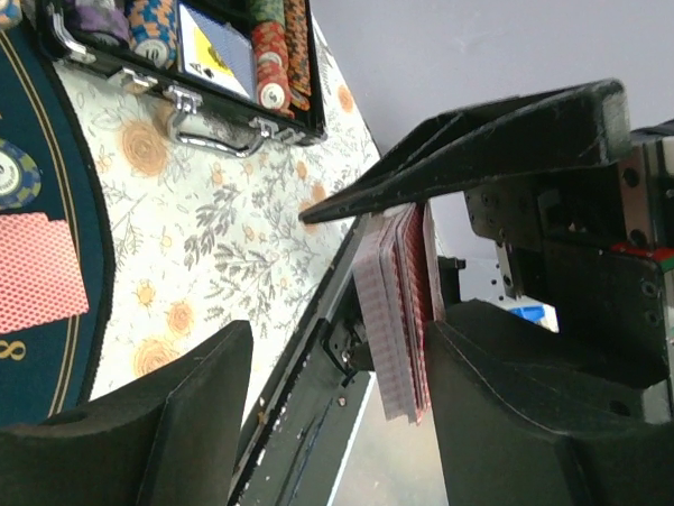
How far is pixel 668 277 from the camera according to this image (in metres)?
0.14

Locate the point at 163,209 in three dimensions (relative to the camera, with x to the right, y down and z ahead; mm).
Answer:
(-144, -36, 402)

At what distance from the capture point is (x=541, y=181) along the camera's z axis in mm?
186

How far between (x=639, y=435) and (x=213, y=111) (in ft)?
1.45

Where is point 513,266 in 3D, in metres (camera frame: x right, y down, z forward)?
(0.080, 0.006, 0.218)

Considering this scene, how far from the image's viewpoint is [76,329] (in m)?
0.32

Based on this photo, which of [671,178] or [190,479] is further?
[671,178]

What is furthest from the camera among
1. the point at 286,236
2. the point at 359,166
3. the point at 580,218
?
the point at 359,166

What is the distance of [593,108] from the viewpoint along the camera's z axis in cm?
12.8

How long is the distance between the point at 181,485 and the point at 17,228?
0.926 feet

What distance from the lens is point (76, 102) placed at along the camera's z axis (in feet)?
1.16

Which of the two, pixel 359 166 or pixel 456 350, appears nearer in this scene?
pixel 456 350

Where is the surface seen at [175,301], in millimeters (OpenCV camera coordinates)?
(-132, 40, 397)

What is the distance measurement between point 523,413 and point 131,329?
34.0cm

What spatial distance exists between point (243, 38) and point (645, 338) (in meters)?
0.45

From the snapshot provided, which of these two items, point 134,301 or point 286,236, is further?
point 286,236

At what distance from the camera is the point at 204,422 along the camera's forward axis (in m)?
0.10

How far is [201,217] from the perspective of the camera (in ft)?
1.43

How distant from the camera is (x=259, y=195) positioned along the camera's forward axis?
50.7 cm

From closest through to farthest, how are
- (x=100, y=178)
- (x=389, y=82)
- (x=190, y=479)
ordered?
(x=190, y=479) < (x=100, y=178) < (x=389, y=82)

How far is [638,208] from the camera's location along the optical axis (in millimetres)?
148

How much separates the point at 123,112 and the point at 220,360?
338 millimetres

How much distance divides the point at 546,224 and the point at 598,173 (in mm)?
30
